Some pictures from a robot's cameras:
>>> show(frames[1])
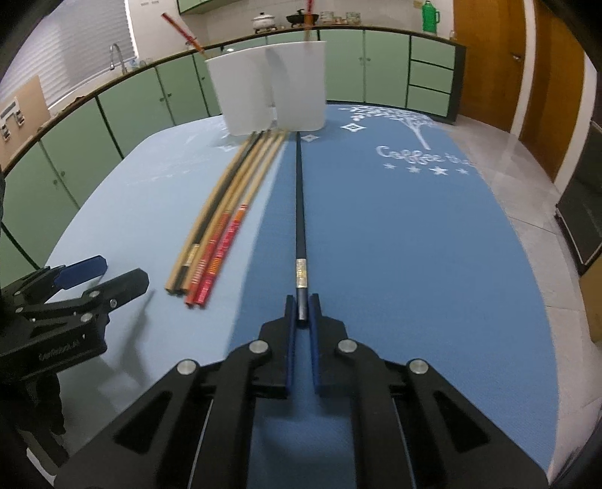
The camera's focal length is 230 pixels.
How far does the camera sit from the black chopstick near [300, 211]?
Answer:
0.172 metres
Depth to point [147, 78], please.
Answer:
0.955 metres
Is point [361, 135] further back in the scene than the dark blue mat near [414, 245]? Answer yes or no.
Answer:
yes
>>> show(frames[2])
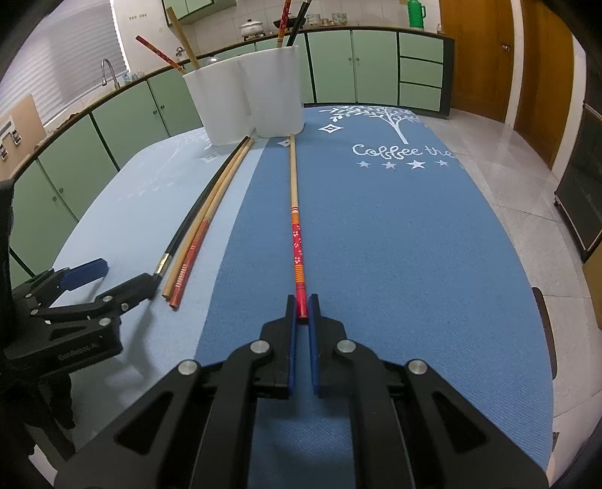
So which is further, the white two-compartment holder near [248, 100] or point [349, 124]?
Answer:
point [349, 124]
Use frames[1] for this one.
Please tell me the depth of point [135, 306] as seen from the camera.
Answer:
0.136 metres
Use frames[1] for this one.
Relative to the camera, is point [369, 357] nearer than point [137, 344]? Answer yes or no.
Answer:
yes
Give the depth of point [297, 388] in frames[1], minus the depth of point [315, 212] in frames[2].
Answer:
-0.079 metres
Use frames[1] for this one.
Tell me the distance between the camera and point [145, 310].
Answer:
0.133 metres
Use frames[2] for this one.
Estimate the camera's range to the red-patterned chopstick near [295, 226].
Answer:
0.165 metres
